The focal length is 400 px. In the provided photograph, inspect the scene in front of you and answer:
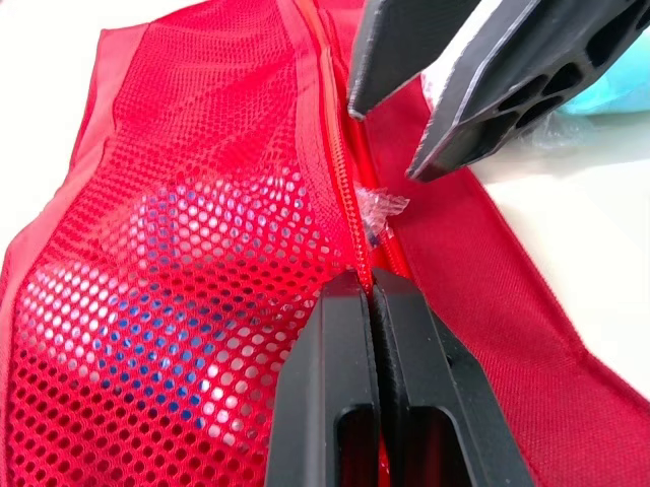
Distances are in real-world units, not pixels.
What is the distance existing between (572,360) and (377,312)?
0.212 feet

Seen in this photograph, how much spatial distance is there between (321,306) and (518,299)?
0.07 m

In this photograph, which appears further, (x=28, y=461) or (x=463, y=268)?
(x=463, y=268)

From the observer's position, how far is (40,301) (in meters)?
0.12

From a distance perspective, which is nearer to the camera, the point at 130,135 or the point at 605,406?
the point at 605,406

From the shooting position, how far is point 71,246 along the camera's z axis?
130 mm

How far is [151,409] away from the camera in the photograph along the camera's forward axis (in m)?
0.09

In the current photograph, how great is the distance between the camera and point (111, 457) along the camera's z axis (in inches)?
3.51

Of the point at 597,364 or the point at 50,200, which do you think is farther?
the point at 50,200

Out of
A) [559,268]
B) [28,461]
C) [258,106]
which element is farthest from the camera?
[258,106]

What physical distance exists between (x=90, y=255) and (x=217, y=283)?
49mm

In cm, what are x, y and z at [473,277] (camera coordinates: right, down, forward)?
(4.5, 1.0, 12.0)

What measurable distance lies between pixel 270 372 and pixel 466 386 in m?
0.05

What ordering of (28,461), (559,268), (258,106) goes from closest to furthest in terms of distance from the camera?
1. (28,461)
2. (559,268)
3. (258,106)

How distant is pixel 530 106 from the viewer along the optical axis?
0.09 metres

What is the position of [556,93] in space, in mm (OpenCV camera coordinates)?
(53, -35, 91)

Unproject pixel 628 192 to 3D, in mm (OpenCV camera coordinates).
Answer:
(99, -17, 128)

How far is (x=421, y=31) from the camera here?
11.4cm

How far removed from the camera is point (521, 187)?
13.5 cm

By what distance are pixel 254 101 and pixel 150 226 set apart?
0.226 ft

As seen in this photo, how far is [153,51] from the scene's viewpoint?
0.691ft

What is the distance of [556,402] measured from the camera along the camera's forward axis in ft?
0.32
